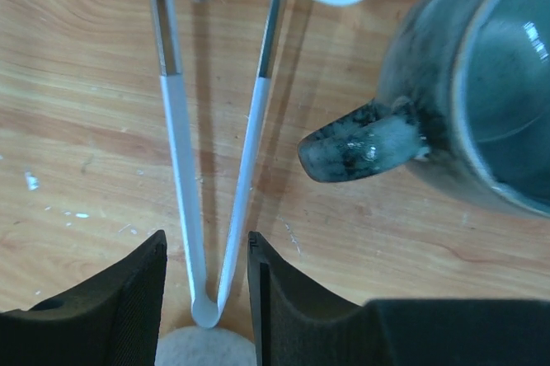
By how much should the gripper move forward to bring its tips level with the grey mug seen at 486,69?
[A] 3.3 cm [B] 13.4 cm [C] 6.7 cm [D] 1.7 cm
C

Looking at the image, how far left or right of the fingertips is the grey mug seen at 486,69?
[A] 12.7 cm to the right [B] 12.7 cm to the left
A

